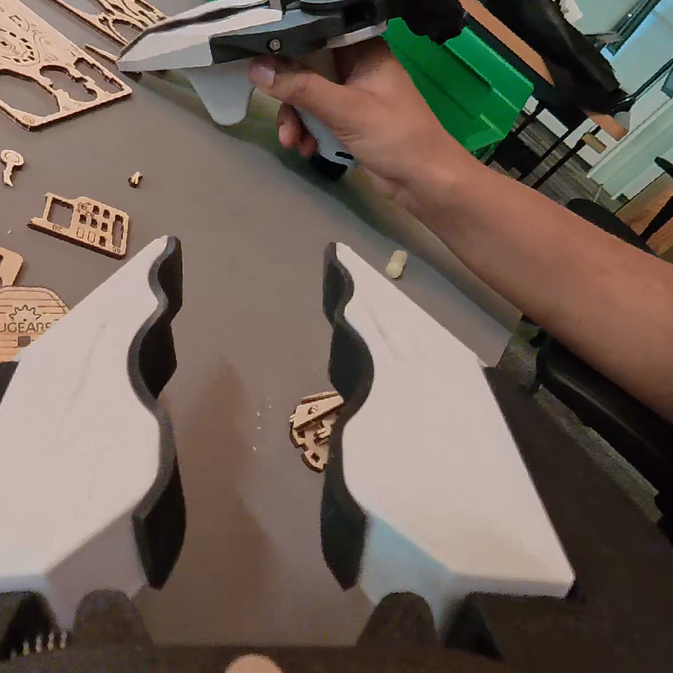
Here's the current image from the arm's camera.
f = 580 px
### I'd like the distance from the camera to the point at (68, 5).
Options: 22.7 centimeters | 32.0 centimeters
32.0 centimeters

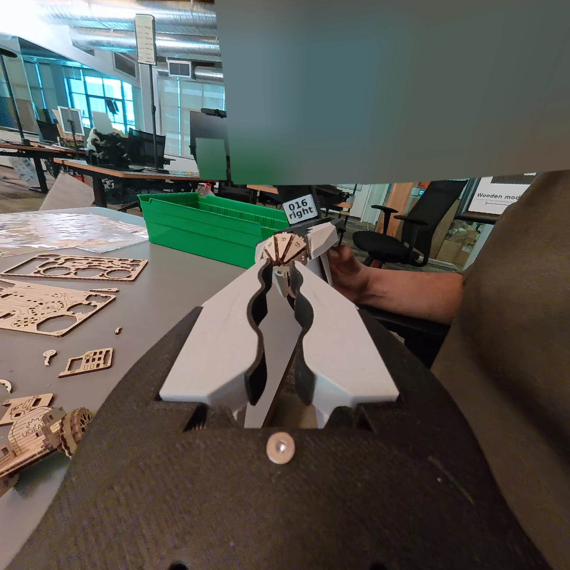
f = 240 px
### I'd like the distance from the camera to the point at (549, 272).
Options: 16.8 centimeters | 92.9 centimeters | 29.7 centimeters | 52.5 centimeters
16.8 centimeters

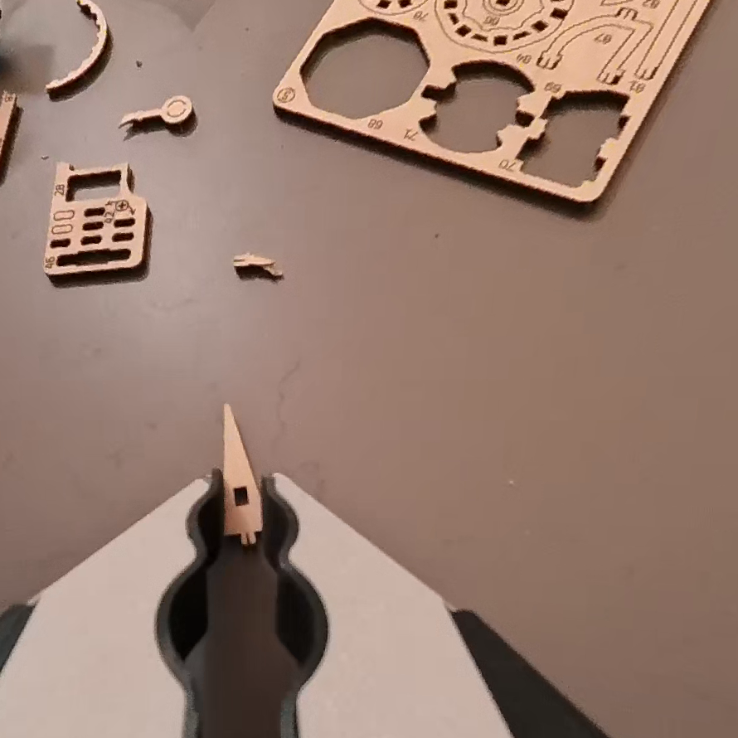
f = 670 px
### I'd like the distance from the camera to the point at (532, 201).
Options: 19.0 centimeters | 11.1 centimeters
19.0 centimeters

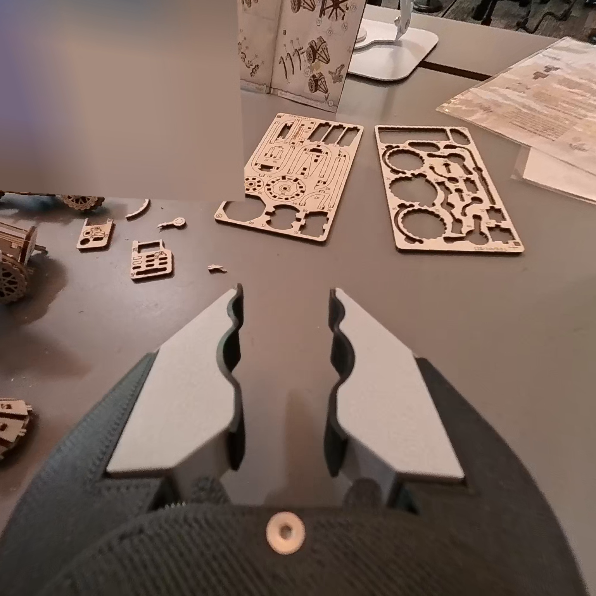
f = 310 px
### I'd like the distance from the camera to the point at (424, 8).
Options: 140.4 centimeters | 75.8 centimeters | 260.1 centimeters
260.1 centimeters

